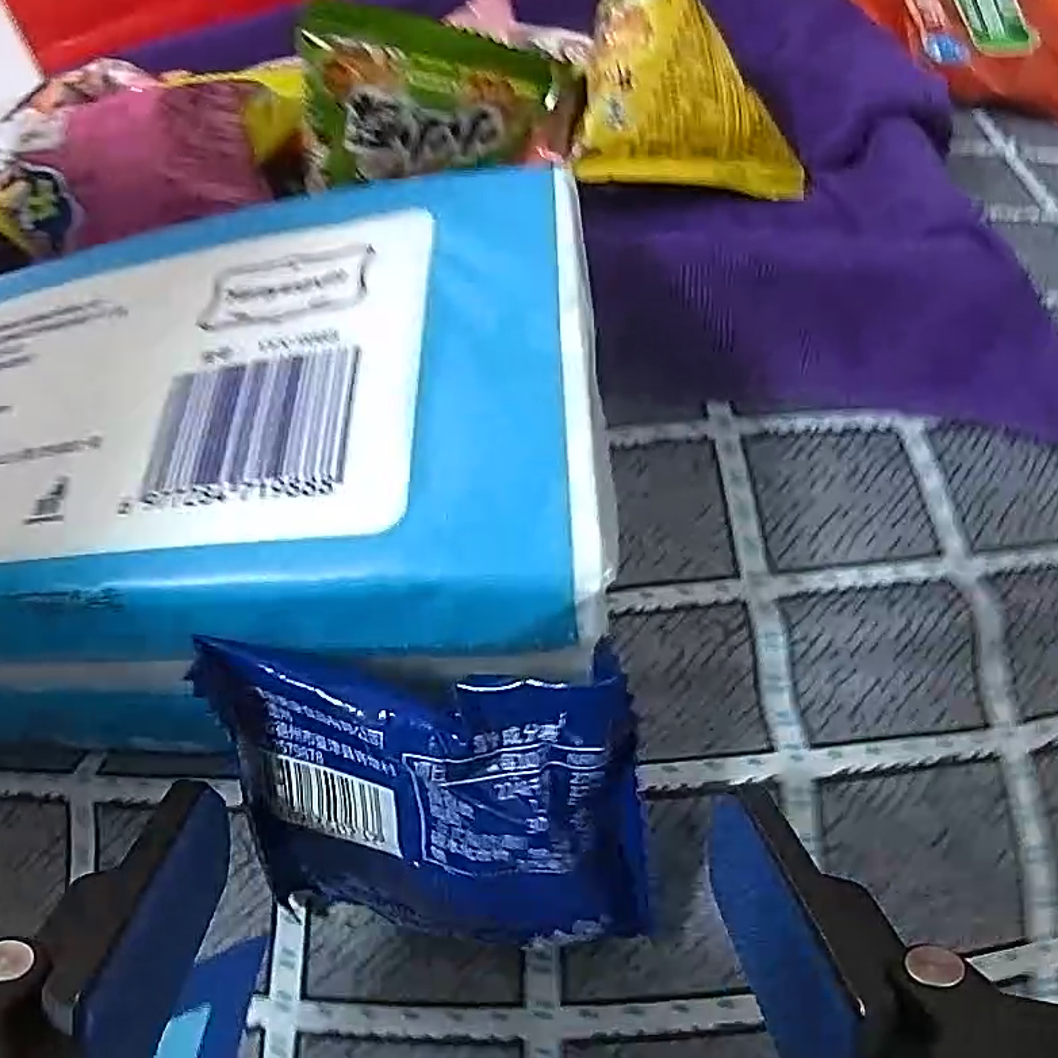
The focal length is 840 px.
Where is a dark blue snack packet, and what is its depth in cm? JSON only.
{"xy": [479, 809], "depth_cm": 9.6}
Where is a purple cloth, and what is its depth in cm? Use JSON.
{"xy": [877, 291], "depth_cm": 14.5}
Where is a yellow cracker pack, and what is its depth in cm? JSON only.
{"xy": [674, 114], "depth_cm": 18.9}
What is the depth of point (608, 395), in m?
0.17
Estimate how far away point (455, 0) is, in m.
0.27
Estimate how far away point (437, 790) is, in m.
0.10
